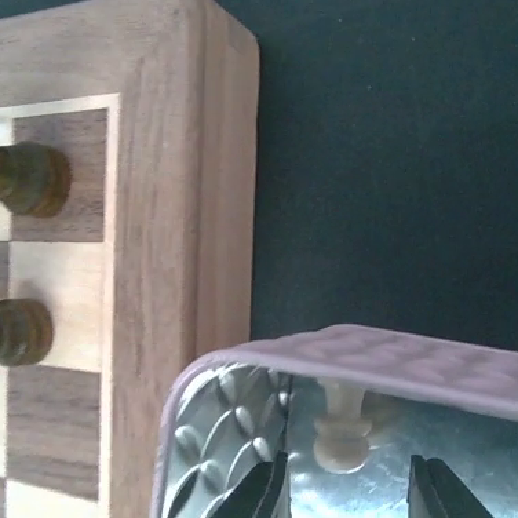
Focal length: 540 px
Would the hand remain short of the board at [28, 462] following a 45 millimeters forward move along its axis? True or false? false
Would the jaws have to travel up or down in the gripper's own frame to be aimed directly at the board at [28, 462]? It's down in the gripper's frame.
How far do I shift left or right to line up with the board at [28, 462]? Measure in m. Probably 0.077 meters to the left.
